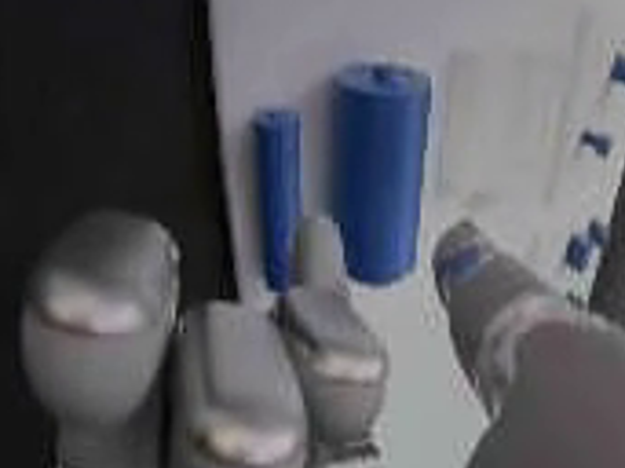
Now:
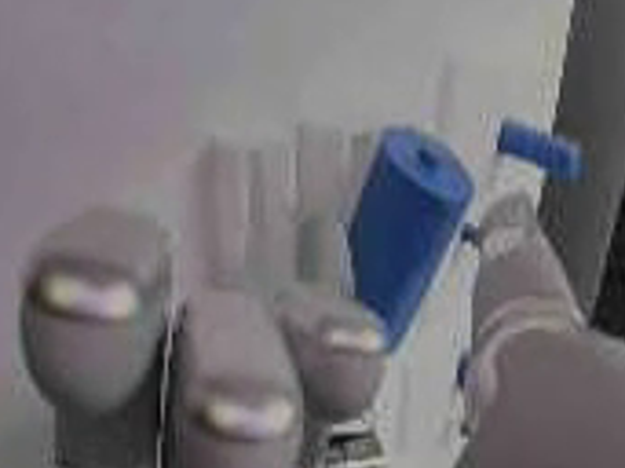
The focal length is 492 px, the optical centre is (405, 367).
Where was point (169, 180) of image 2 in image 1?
[439, 49]
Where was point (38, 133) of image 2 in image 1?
[387, 2]
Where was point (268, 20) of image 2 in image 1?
out of view
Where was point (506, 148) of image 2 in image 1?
[616, 75]
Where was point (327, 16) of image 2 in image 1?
out of view
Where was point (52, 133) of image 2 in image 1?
[393, 4]
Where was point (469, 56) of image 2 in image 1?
[598, 2]
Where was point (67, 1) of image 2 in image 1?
out of view
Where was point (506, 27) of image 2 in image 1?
out of view
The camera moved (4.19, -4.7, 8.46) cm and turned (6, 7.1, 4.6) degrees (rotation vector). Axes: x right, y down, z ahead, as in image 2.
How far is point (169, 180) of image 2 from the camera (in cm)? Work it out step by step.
In image 1: (439, 49)
Lens distortion: too large to triangulate
Depth ≈ 11.2 cm
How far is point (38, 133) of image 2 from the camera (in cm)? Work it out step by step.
In image 1: (387, 2)
Lens distortion: too large to triangulate
Depth ≈ 8.1 cm
